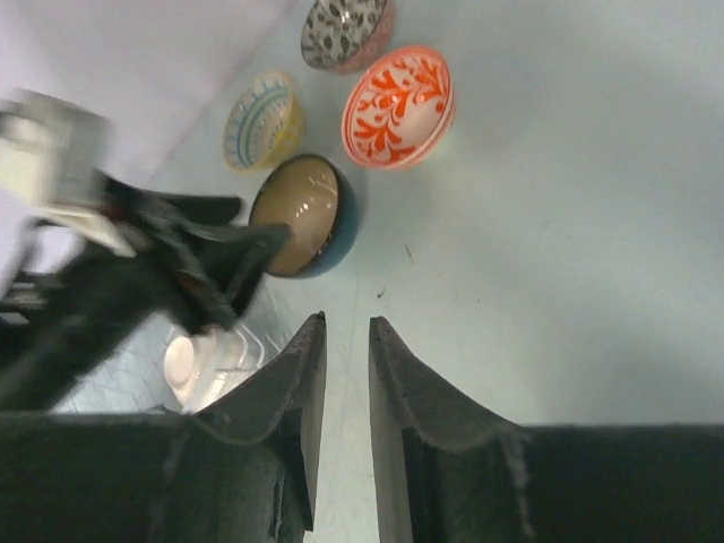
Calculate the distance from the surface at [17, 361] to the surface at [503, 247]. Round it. 33 cm
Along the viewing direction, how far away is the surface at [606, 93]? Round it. 37 cm
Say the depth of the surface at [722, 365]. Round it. 29 cm
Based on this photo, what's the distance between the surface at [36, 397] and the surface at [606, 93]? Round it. 42 cm
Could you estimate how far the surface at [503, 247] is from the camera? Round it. 39 cm
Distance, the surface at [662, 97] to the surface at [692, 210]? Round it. 9 cm
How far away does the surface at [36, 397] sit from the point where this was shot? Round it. 23 cm
